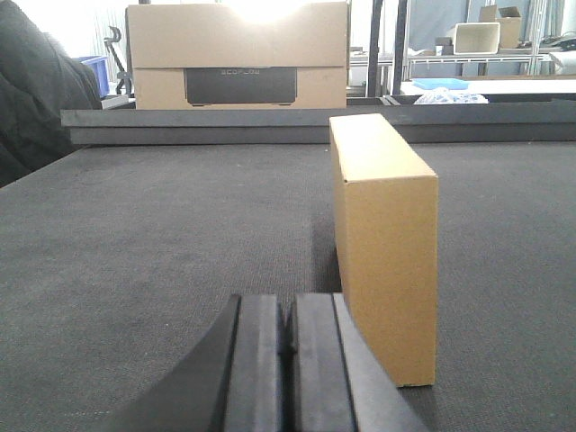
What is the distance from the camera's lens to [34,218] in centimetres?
59.8

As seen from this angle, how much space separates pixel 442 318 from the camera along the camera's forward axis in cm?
37.6

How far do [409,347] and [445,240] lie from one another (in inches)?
9.90

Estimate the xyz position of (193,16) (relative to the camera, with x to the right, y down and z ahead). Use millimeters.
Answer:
(-167, -361, 904)

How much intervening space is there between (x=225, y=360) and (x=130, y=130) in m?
0.941

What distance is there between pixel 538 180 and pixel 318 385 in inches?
29.19

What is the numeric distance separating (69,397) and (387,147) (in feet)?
0.899

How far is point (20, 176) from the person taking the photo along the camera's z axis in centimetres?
106.4

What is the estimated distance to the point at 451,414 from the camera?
11.07 inches

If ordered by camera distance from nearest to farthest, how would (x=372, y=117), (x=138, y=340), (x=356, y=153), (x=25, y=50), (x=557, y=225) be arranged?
(x=356, y=153), (x=138, y=340), (x=372, y=117), (x=557, y=225), (x=25, y=50)

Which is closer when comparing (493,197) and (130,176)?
(493,197)

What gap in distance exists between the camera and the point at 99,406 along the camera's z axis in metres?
0.289

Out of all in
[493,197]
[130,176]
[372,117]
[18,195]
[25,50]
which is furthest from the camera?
[25,50]

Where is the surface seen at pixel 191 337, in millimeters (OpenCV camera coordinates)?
(-68, 112, 353)

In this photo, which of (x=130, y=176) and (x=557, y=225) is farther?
(x=130, y=176)

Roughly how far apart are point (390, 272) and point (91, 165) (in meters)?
0.719

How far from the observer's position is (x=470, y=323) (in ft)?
1.206

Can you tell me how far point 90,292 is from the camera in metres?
0.418

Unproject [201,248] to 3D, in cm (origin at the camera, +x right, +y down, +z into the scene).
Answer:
(-8.4, 5.9, 49.7)

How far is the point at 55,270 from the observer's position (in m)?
0.459

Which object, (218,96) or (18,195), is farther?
(218,96)

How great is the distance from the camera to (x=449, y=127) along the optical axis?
933mm
